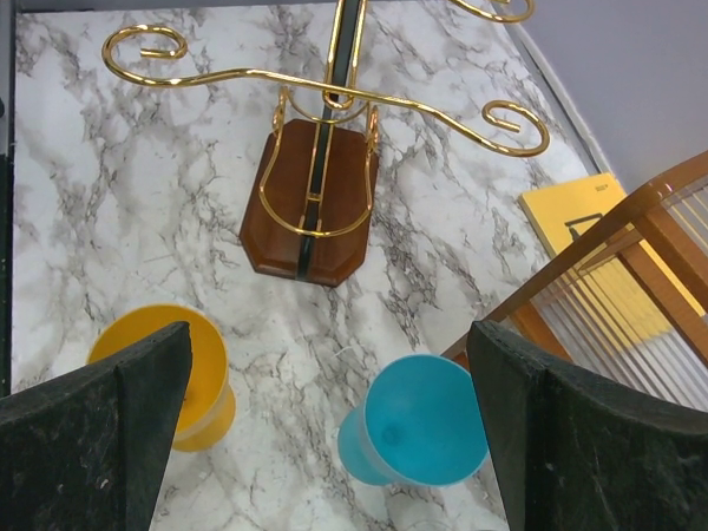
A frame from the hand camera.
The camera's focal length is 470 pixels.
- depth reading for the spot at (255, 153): 564 mm
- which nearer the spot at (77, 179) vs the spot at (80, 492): the spot at (80, 492)
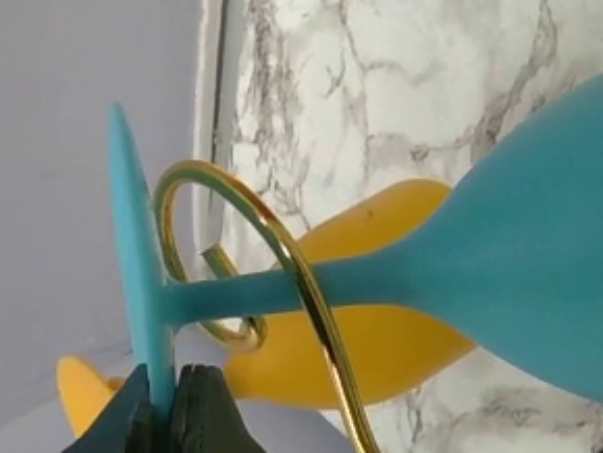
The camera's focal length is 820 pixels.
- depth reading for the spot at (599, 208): 143 mm
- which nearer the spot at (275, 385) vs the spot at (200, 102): the spot at (275, 385)
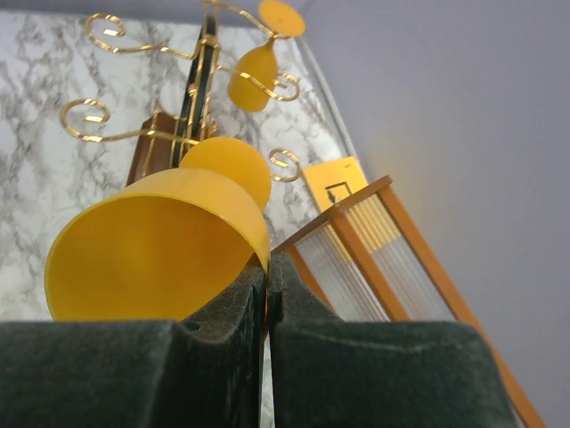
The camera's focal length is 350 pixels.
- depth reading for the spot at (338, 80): 854 mm
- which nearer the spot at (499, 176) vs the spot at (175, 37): the spot at (499, 176)
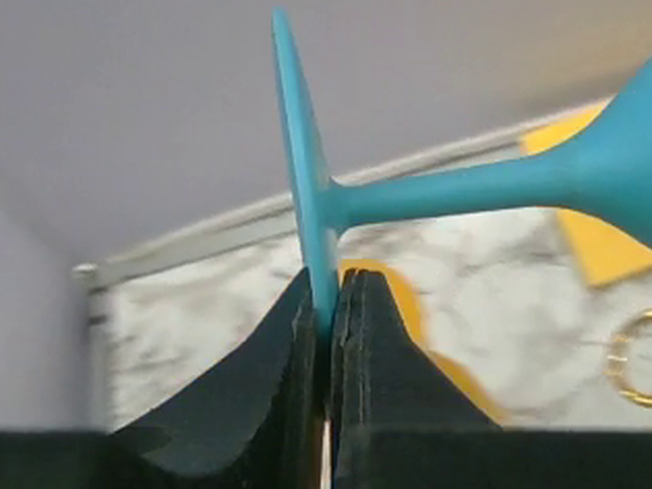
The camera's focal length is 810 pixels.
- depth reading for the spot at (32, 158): 649 mm
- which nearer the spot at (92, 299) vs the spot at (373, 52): the spot at (373, 52)
